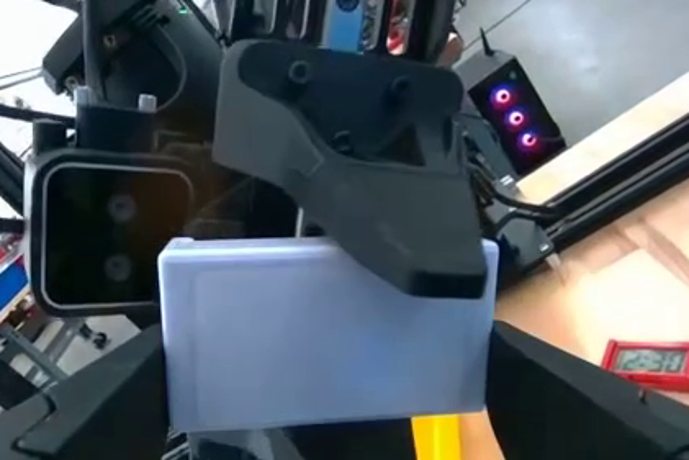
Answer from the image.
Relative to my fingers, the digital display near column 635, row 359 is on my right.
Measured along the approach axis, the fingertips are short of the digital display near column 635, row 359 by 24.9 cm.
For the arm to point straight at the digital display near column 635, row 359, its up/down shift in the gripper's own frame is 15.6 cm down.
